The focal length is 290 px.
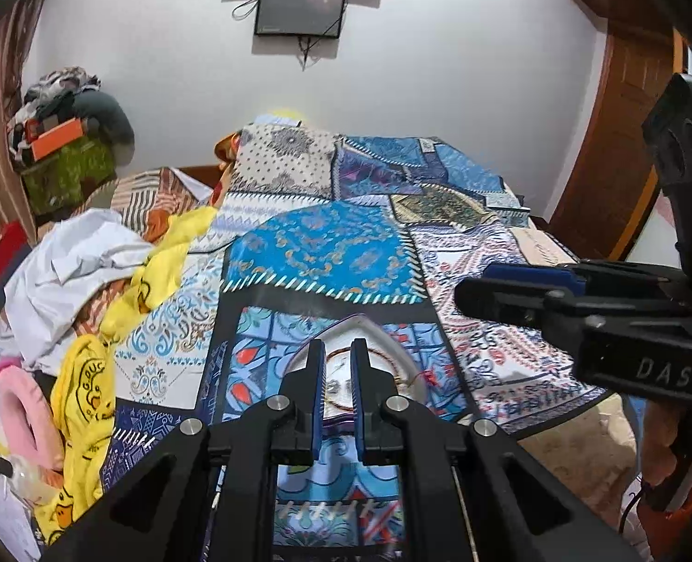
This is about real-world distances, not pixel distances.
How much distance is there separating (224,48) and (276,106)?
43.4 cm

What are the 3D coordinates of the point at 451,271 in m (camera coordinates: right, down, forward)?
(0.131, -0.012, 0.336)

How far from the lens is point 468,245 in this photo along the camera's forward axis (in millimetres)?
371

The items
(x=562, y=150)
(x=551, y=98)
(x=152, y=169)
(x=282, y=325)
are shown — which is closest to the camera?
(x=282, y=325)

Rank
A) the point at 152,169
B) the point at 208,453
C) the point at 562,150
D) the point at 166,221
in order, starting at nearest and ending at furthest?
1. the point at 208,453
2. the point at 166,221
3. the point at 152,169
4. the point at 562,150

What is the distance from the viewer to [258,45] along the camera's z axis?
964mm

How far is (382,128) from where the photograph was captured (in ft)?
4.54

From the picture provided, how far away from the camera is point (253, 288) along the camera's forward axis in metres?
0.27

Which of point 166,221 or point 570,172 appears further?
point 570,172

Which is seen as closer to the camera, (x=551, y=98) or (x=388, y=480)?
(x=388, y=480)

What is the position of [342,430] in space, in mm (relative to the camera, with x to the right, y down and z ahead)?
(-2, 102, 176)

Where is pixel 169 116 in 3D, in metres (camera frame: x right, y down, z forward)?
(-0.925, -0.863, 1.101)

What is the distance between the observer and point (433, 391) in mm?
216

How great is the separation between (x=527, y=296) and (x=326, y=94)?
4.854 ft

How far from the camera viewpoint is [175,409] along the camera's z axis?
0.656 ft

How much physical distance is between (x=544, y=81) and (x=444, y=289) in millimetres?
1977

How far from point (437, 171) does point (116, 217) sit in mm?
976

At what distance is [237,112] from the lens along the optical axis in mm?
1194

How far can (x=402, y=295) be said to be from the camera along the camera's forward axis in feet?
1.01

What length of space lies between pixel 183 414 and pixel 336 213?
1.128ft

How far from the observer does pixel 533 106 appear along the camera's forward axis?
4.279 ft

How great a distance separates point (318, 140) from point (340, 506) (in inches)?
26.67

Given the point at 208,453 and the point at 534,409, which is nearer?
the point at 208,453
